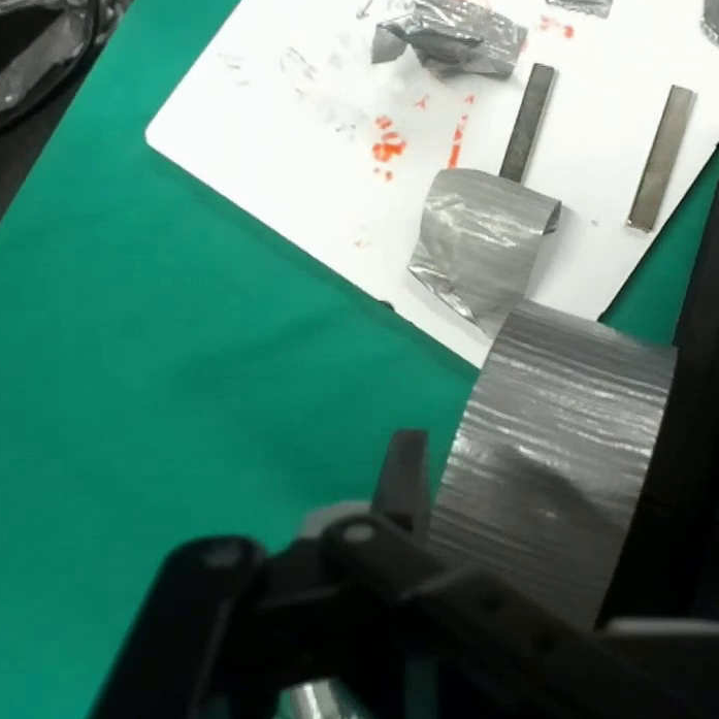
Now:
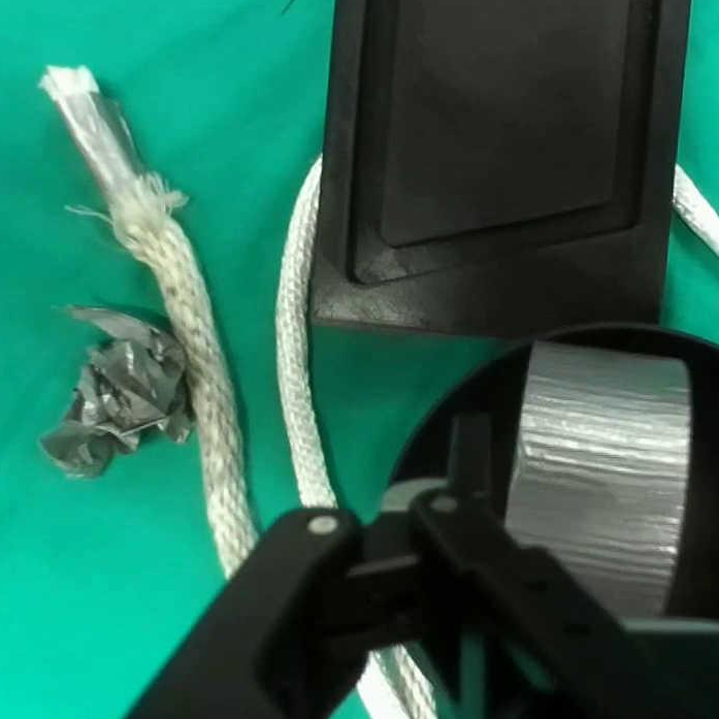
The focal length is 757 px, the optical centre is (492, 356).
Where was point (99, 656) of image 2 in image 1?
out of view
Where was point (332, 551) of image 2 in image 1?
on the gripper
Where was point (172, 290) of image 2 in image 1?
out of view
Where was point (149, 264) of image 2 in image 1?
out of view
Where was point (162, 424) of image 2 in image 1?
out of view
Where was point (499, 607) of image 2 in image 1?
on the gripper
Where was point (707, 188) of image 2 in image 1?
out of view
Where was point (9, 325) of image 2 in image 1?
out of view
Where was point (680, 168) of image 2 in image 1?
out of view
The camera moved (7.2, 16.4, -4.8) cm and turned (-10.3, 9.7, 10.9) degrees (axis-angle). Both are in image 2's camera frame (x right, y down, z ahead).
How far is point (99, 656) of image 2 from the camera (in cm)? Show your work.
In image 1: out of view, so can't triangulate
Depth by eye ≈ 34.1 cm
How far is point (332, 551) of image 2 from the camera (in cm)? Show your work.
In image 1: it moves with the camera, so can't triangulate
Depth by eye ≈ 10.7 cm
